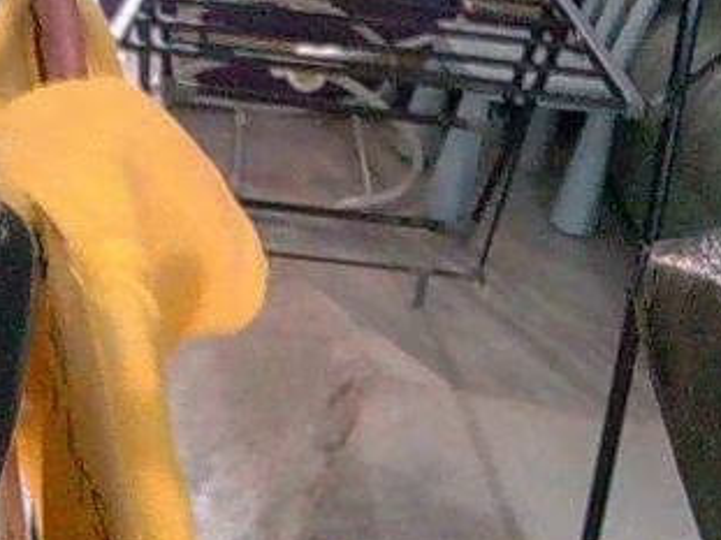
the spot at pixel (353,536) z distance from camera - 106 cm
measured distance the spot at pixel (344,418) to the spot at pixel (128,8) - 59 cm
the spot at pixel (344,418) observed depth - 120 cm
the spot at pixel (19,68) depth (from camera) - 22 cm
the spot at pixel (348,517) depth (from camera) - 108 cm
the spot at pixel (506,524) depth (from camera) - 111 cm
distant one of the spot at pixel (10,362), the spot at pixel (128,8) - The spot at pixel (128,8)
